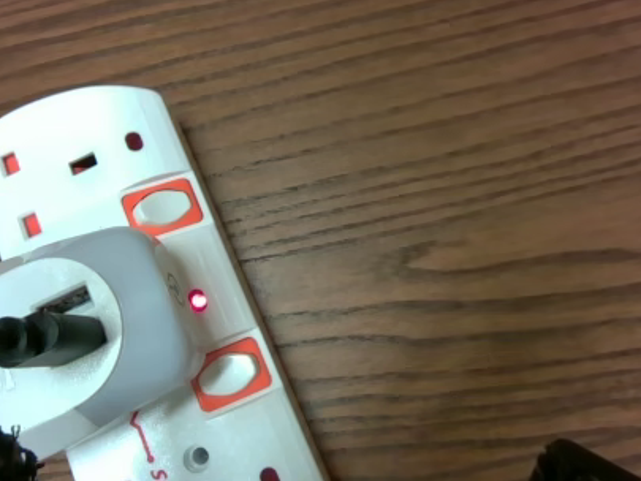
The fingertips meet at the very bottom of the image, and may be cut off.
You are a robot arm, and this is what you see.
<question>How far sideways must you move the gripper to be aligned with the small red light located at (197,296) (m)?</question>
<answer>0.028 left</answer>
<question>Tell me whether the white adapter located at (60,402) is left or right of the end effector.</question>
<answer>left</answer>
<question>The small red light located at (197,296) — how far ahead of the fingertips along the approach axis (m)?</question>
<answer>0.063</answer>
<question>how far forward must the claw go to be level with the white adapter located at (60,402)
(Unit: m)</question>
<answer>0.020</answer>
